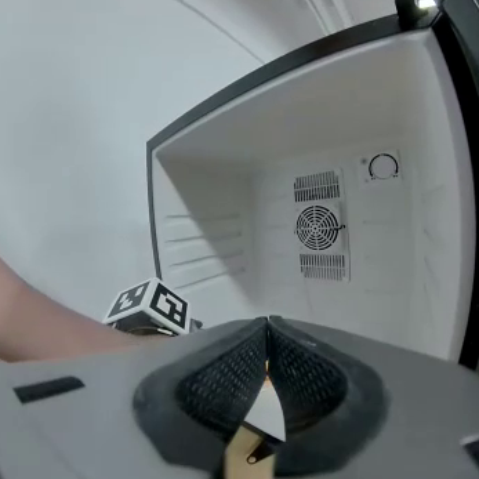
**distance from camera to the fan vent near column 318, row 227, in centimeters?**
35.3 cm.

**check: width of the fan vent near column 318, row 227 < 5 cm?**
No.

